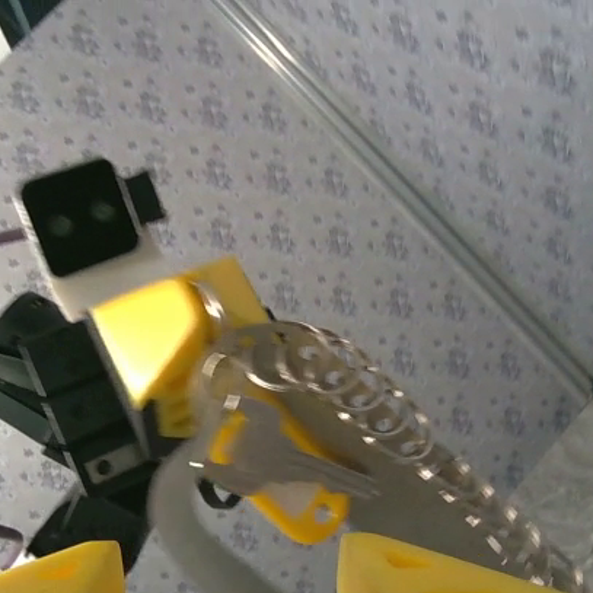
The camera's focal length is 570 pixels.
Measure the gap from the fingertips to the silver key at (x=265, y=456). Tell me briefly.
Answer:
The silver key at (x=265, y=456) is located 4.7 cm from the end effector's fingertips.
